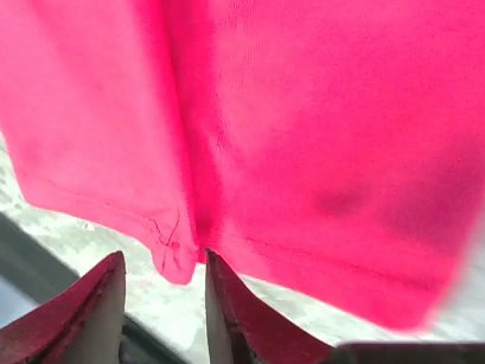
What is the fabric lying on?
A pale, mottled surface
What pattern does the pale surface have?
Mottled, speckled grey and white
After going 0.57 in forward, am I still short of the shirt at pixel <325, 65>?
Yep
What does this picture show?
A bright pinkish-red piece of fabric with a raised fold lies on a pale mottled surface, with dark gripper fingers near its lower edge.
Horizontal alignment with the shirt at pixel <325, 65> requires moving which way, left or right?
right
